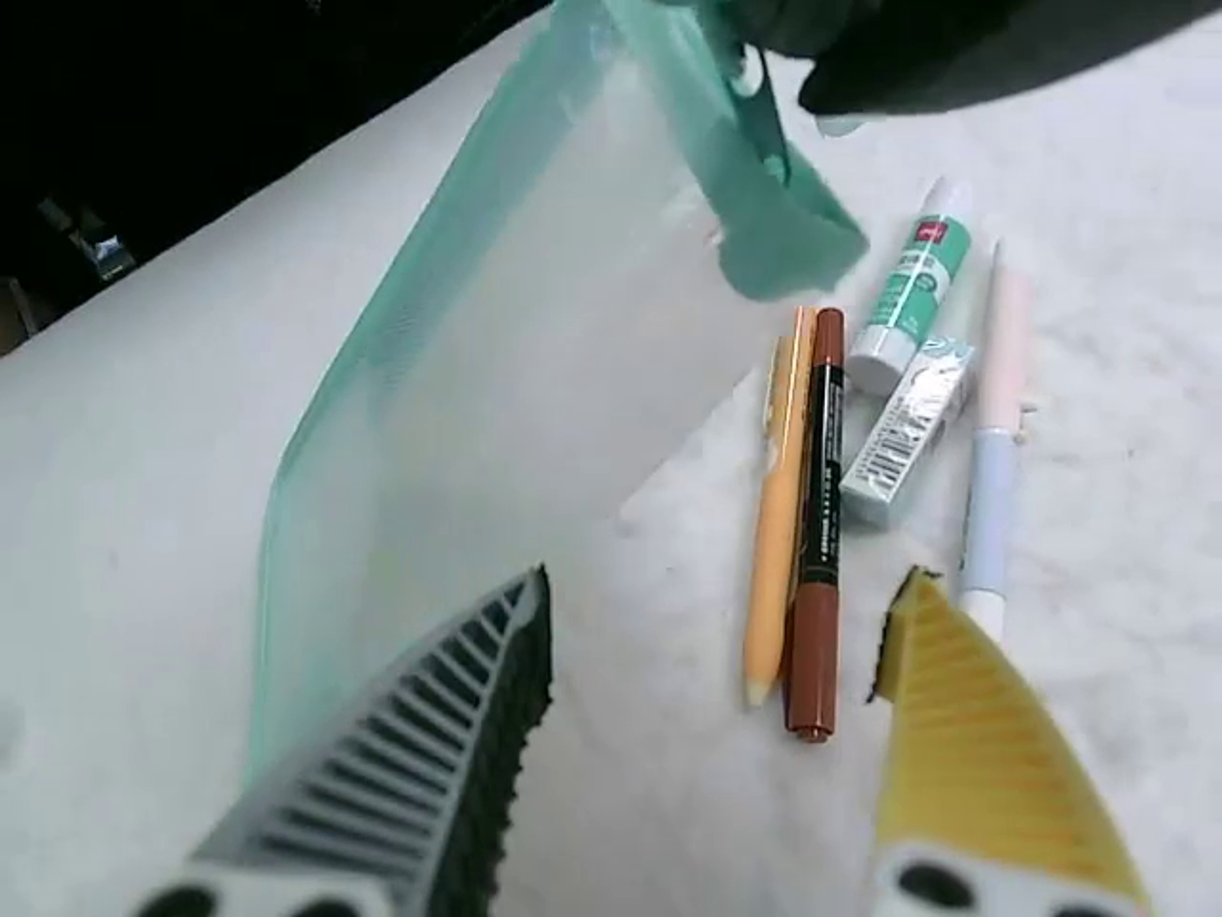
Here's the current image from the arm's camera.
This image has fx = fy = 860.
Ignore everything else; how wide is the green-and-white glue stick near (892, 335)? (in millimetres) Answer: 19 millimetres
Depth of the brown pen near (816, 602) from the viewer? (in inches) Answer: 8.9 inches
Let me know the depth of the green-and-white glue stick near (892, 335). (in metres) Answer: 0.271 metres
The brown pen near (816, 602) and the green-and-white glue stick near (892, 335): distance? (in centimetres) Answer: 9.5 centimetres
